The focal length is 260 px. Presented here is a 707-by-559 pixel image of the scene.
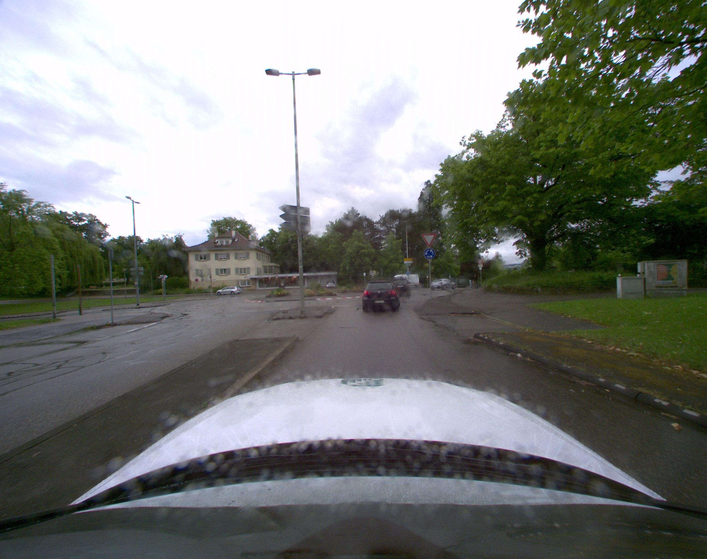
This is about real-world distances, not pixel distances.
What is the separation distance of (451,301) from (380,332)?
9.08 m

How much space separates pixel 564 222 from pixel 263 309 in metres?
24.7

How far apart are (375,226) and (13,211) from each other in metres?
57.9

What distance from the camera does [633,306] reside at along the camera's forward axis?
844 centimetres

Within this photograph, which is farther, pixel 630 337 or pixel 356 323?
pixel 356 323

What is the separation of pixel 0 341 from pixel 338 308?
12540mm

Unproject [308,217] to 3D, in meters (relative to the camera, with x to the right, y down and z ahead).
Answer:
(-2.21, -2.64, 11.80)

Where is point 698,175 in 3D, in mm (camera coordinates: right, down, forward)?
(6963, -2058, 5408)

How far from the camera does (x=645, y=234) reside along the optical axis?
16769 mm

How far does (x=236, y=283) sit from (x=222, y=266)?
4.62 m

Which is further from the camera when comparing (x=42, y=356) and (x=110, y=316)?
(x=110, y=316)

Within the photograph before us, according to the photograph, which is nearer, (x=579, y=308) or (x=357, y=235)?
(x=579, y=308)

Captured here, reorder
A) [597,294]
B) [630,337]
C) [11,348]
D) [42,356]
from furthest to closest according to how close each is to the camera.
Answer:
[597,294] > [11,348] > [42,356] > [630,337]

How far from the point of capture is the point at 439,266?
6067 cm

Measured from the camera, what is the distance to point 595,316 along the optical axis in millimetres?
8103

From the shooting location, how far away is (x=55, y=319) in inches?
559

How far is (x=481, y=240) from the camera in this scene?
21.0 m

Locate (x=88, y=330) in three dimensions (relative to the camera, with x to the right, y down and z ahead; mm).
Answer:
(-11554, 2228, 11325)

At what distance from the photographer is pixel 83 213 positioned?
212 feet

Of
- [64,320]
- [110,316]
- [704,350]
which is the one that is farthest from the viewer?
[110,316]

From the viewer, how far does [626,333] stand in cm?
567

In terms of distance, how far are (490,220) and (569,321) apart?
1046 cm

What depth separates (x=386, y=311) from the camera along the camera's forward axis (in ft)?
40.4
